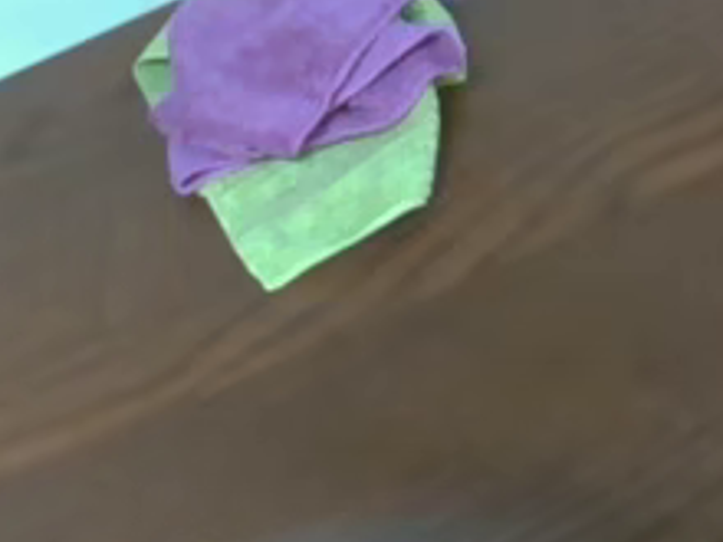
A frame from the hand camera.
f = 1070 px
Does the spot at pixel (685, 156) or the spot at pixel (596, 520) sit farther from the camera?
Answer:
the spot at pixel (685, 156)
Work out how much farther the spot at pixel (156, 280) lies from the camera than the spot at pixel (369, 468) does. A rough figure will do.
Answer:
4 inches
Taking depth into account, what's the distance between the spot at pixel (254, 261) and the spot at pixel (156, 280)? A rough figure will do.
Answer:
2 inches
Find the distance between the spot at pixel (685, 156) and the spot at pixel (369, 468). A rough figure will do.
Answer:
9 inches
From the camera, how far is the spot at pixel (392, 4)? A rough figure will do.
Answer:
24 inches
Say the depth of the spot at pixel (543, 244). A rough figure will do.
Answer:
21 inches
